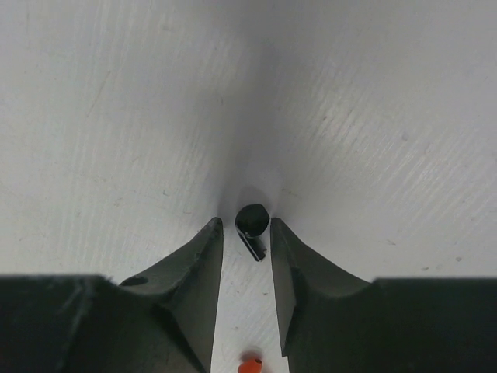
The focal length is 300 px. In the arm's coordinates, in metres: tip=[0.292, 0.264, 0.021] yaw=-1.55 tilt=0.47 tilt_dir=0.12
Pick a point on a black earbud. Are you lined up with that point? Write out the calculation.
Black earbud: pixel (251, 223)
Going straight down, the gripper lands at: (246, 224)
Error right in the image ≈ 0.003 m
Error up in the image ≈ 0.000 m
Image right, in the arm's axes = (cos(yaw), sin(yaw)) = (cos(-1.55), sin(-1.55)) = (0.021, -1.000)
Image up, in the arm's axes = (-sin(yaw), cos(yaw)) = (1.000, 0.021)
Move = error right × image right + error up × image up = 0.003 × (0.021, -1.000) + 0.000 × (1.000, 0.021) = (0.000, -0.003) m
New position = tip + move = (0.292, 0.264) + (0.000, -0.003) = (0.292, 0.261) m
Length of the move = √(0.000² + (-0.003)²) = 0.003 m
Lined up (within 0.02 m)? 0.003 < 0.02, so yes
